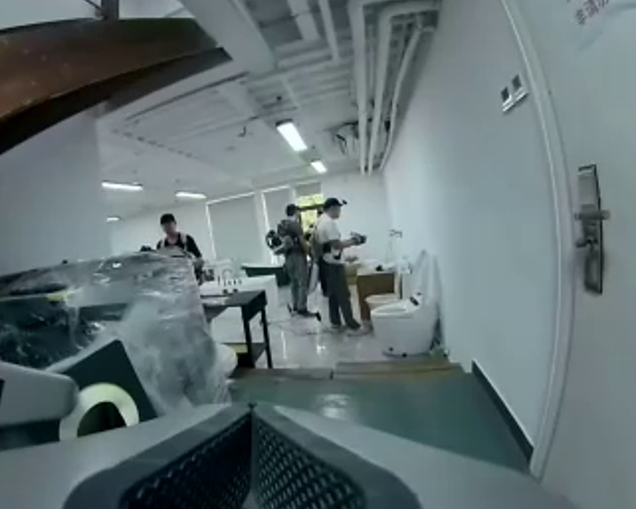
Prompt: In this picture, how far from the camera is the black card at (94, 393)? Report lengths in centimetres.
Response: The black card at (94, 393) lies at roughly 16.3 centimetres from the camera.

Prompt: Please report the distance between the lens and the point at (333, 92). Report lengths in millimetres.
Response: The point at (333, 92) appears at a camera distance of 3171 millimetres.

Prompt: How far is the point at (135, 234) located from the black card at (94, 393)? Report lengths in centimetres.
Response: A string stretched from the point at (135, 234) to the black card at (94, 393) would measure 471.9 centimetres.

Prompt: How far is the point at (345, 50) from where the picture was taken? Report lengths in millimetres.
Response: The camera is separated from the point at (345, 50) by 2176 millimetres.

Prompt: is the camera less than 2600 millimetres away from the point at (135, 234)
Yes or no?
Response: no

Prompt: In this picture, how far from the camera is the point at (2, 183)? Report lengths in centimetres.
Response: The point at (2, 183) is at a depth of 113.5 centimetres.

